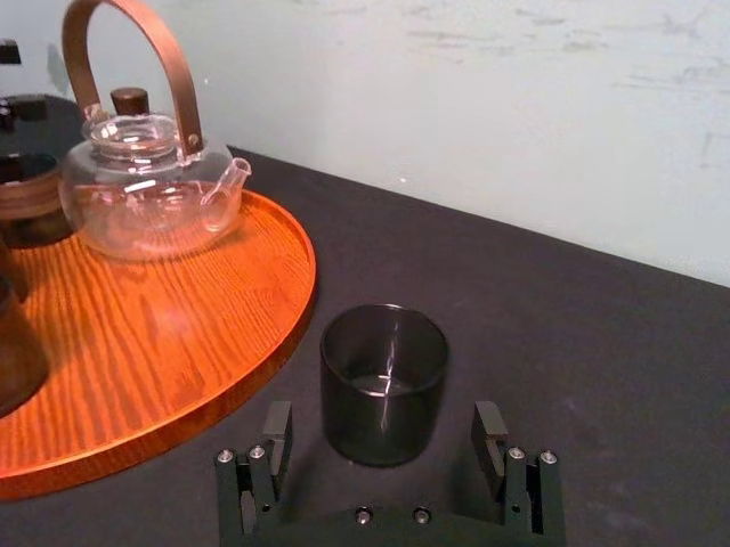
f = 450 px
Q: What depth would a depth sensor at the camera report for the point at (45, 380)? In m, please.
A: 0.267 m.
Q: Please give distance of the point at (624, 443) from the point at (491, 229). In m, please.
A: 0.248 m.
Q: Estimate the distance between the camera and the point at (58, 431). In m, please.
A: 0.240 m.
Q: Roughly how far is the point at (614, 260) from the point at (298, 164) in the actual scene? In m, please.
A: 0.380 m.
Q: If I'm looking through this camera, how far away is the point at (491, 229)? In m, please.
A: 0.455 m.
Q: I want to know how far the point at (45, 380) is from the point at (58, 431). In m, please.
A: 0.043 m.
